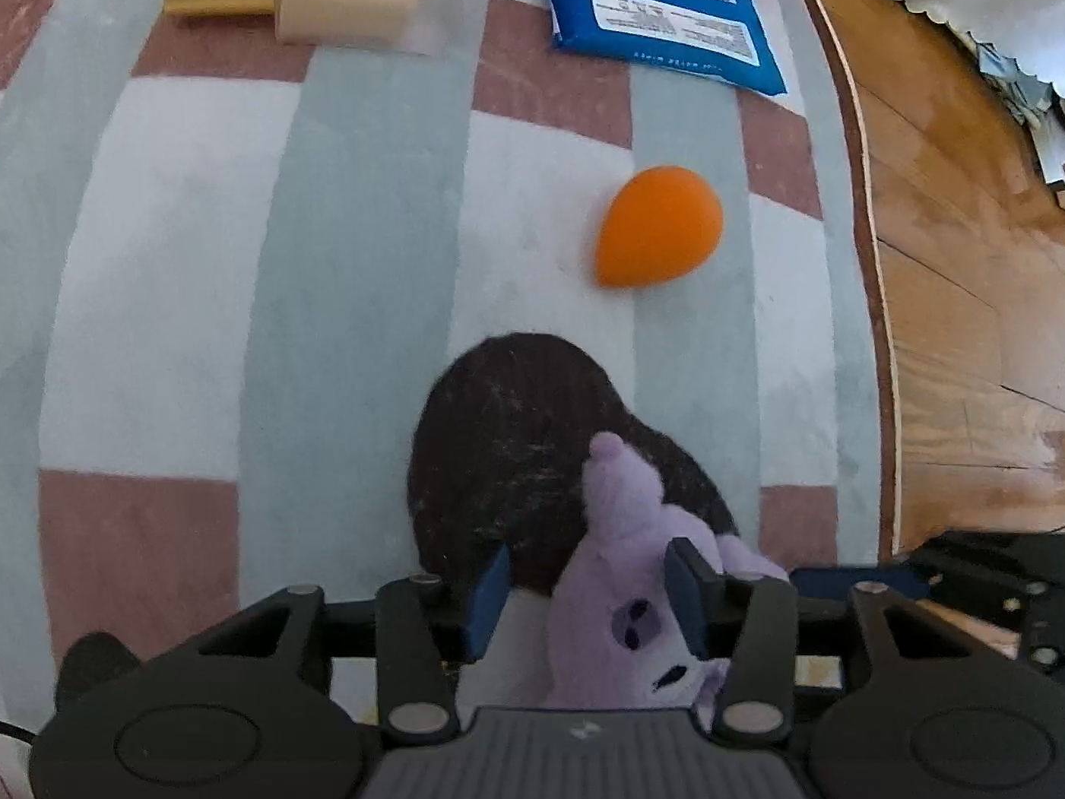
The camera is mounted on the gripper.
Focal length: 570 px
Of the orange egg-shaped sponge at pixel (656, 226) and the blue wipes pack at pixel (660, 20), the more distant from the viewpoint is the blue wipes pack.
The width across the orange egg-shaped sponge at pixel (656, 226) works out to 4.1 centimeters.
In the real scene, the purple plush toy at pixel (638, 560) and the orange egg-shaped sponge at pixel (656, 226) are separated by 10.1 centimeters, point to point.
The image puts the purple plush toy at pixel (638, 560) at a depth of 14.3 centimeters.
